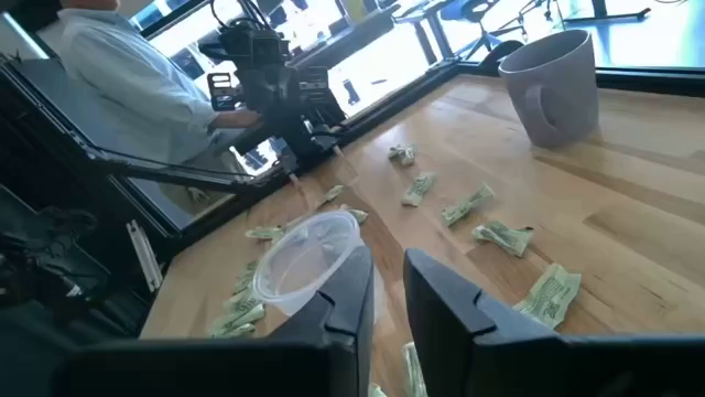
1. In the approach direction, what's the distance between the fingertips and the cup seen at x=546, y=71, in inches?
The approach depth from the fingertips to the cup seen at x=546, y=71 is about 10.4 in.
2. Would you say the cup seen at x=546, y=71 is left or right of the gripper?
For alignment with the cup seen at x=546, y=71, the direction of travel is right.
